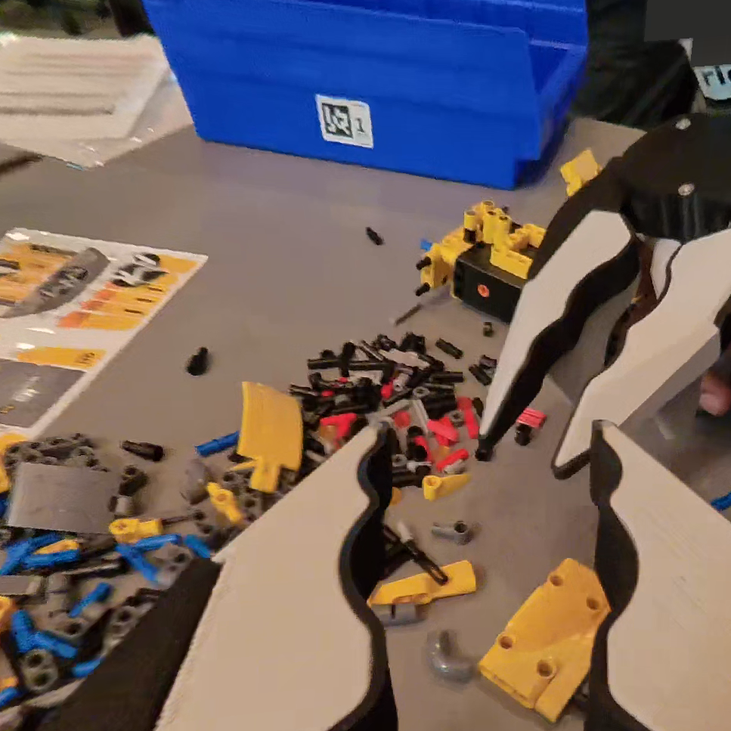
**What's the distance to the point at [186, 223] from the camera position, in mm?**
466

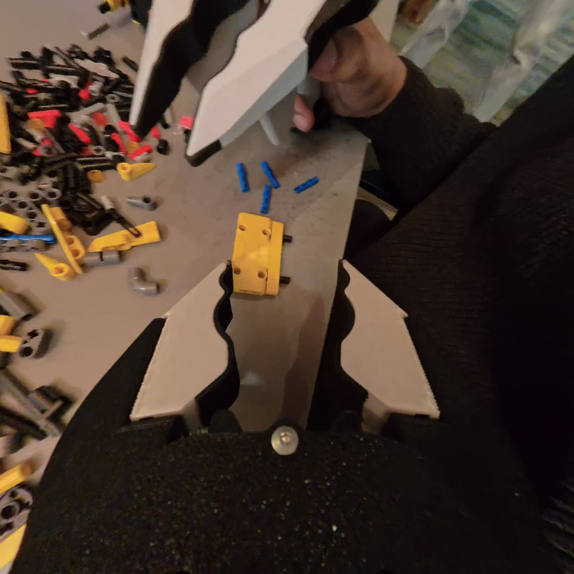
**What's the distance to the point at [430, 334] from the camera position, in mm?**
163

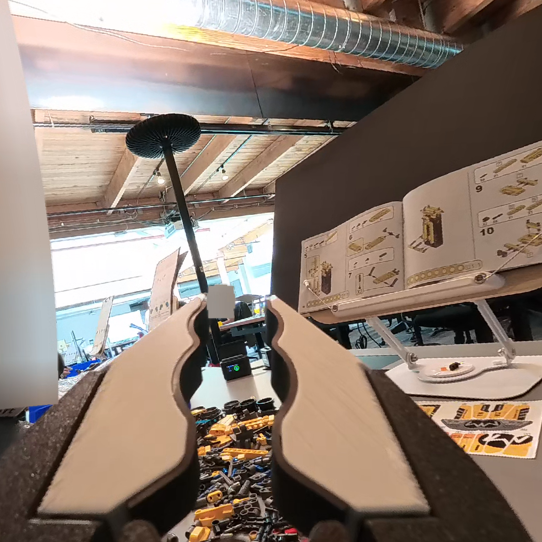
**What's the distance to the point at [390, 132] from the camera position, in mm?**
574

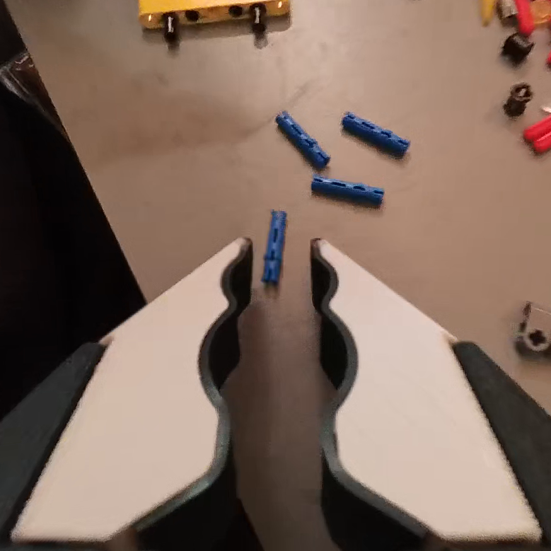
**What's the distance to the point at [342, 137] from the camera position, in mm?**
174

